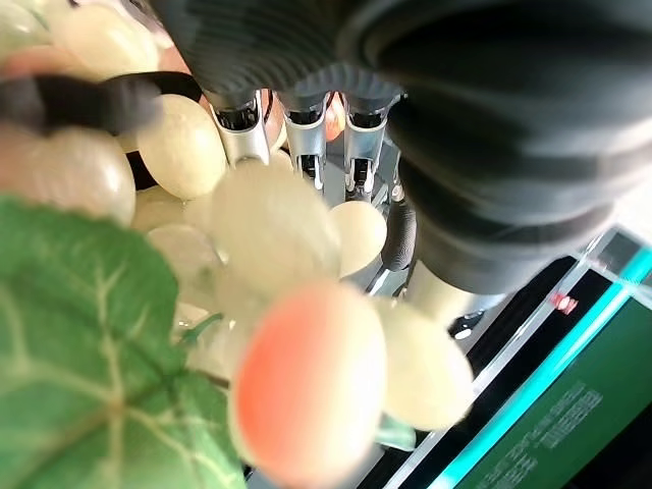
Prompt: Find the difference in distance from the camera, the spot at pixel (x=206, y=339) versus the spot at pixel (x=85, y=355).
Response: 0.043 m.

Prompt: Looking from the camera, how much further away is the spot at pixel (x=200, y=311) than the spot at pixel (x=97, y=381)?
Response: 0.046 m.

Prompt: Check which of the spot at pixel (x=450, y=306) and the spot at pixel (x=220, y=383) is farther from the camera.
Response: The spot at pixel (x=220, y=383).

Prompt: Find the depth of the spot at pixel (x=222, y=75).
Response: 0.078 m.

